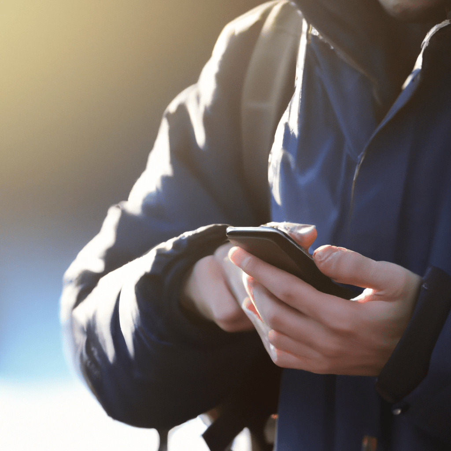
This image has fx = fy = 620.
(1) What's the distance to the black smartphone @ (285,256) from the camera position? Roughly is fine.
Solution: 0.47 m
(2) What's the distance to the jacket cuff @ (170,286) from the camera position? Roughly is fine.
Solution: 0.59 m
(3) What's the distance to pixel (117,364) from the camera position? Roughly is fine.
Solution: 0.63 m
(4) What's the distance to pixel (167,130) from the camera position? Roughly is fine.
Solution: 0.77 m
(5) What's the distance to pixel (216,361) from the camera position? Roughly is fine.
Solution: 0.63 m
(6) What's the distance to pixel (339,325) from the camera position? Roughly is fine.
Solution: 0.47 m
